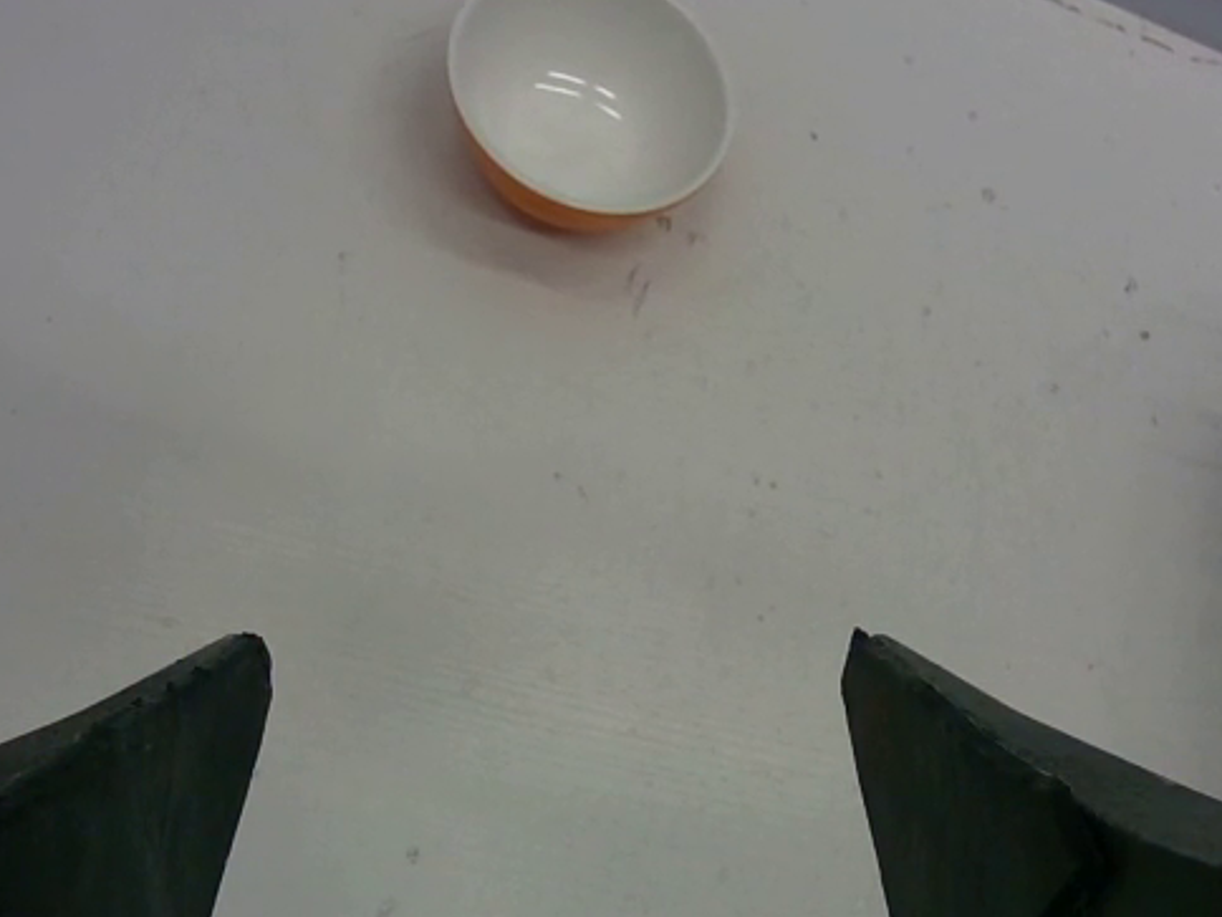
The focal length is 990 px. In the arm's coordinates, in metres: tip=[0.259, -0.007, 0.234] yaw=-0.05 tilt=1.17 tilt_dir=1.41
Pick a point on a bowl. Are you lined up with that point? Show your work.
Bowl: at (589, 84)
Spot straight below the gripper: (412, 792)
Offset right in the image ≈ 0.057 m
Offset up in the image ≈ 0.309 m
Image right, in the arm's axes = (cos(yaw), sin(yaw)) = (cos(-0.05), sin(-0.05)) = (0.999, -0.050)
Image up, in the arm's axes = (-sin(yaw), cos(yaw)) = (0.050, 0.999)
Move = offset right × image right + offset up × image up = 0.057 × (0.999, -0.050) + 0.309 × (0.050, 0.999) = (0.072, 0.306) m
New position = tip + move = (0.259, -0.007) + (0.072, 0.306) = (0.331, 0.299) m
Length of the move = √(0.072² + 0.306²) = 0.314 m
Lined up (within 0.02 m)? 0.314 ≥ 0.02, so no
